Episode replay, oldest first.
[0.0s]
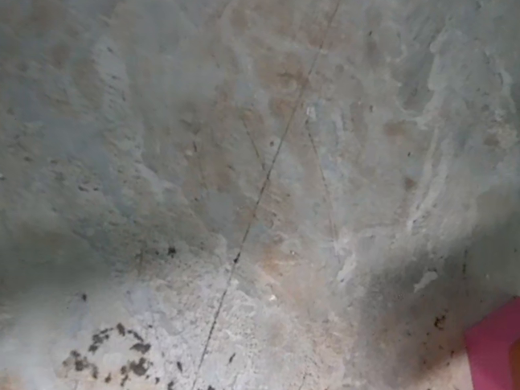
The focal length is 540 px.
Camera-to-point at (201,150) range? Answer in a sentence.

Its depth is about 15 cm.

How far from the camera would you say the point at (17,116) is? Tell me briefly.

13 cm from the camera.

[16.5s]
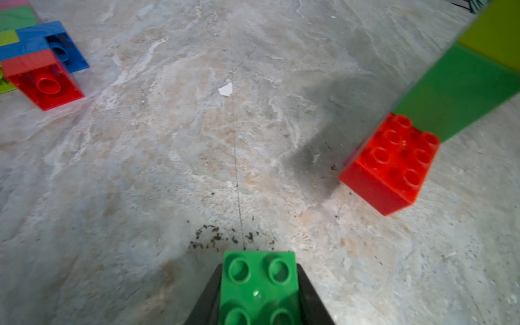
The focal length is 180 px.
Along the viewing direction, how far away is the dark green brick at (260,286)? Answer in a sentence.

The dark green brick at (260,286) sits about 7 cm away.

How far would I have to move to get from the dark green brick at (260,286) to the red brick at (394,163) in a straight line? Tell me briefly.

Straight line: 9 cm.

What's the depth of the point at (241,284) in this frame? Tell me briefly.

About 7 cm.

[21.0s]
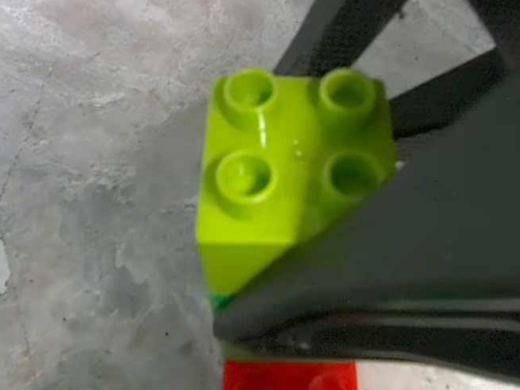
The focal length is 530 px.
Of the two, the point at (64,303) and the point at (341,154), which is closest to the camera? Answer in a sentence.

The point at (341,154) is nearer the lens.

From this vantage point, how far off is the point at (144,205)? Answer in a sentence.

It's about 22 cm away.

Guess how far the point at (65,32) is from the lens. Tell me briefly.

Around 27 cm.

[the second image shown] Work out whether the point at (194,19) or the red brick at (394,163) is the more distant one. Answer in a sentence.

The point at (194,19) is deeper.

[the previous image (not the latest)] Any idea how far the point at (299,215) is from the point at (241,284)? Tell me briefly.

About 8 cm, straight-line.

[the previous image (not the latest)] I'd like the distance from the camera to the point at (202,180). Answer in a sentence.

I'd estimate 14 cm.

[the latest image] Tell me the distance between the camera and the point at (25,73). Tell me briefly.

Somewhere near 26 cm.

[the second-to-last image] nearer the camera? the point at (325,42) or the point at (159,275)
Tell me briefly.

Should be the point at (159,275).

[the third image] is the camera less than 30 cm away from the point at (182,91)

Yes.

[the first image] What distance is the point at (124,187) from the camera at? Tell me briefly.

14 cm or so.

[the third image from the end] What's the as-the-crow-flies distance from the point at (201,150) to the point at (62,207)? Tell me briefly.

Best guess: 4 cm.

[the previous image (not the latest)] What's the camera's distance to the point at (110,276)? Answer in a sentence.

The point at (110,276) sits about 11 cm away.

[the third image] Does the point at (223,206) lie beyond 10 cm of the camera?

No.

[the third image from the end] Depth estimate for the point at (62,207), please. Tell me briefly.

13 cm from the camera.

